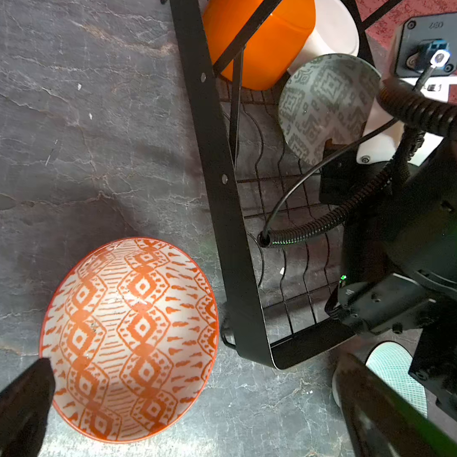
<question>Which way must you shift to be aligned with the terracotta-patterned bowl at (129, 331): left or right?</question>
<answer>Hmm, left.</answer>
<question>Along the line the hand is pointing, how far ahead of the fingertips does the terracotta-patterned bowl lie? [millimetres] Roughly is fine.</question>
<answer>About 102 mm, forward only.</answer>
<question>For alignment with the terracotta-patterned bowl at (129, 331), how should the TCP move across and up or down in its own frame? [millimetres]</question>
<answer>It's 50 mm to the left and 96 mm down.</answer>
